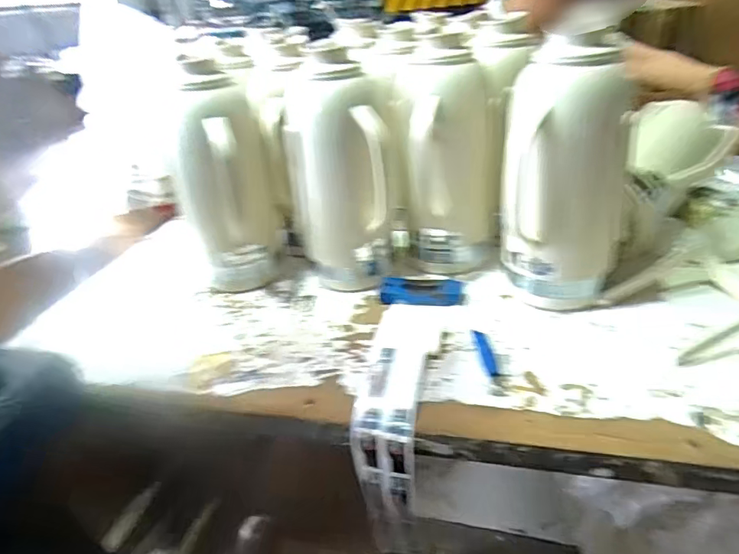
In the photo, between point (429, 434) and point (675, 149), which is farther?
point (675, 149)

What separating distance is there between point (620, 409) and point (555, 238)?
24.2 centimetres

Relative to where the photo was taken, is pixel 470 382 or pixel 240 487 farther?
pixel 240 487

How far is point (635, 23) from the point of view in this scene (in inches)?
72.92

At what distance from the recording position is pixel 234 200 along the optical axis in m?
0.754

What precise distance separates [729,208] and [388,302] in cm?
57.0

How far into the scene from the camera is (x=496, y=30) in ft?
2.714

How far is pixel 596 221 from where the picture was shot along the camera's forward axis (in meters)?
0.682

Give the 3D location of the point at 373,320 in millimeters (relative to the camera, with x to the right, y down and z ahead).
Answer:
(6, 67, 760)

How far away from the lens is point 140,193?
1.668 metres

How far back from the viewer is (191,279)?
1.038 metres

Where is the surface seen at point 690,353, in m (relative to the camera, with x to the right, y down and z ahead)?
(0.400, 0.096, 0.620)

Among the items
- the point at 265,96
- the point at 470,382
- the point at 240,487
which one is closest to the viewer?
the point at 470,382

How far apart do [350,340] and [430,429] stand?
198 millimetres

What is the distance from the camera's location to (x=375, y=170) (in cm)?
71.7

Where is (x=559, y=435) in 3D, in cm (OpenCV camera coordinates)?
(21.0, 17.5, 55.0)

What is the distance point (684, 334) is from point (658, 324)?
36 millimetres

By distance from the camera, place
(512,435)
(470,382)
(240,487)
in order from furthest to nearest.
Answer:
1. (240,487)
2. (470,382)
3. (512,435)

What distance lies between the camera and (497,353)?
67.2cm

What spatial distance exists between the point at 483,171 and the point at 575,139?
0.202m

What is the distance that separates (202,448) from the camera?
4.193 feet

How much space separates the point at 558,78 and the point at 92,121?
1.615 m

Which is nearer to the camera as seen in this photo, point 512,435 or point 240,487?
point 512,435
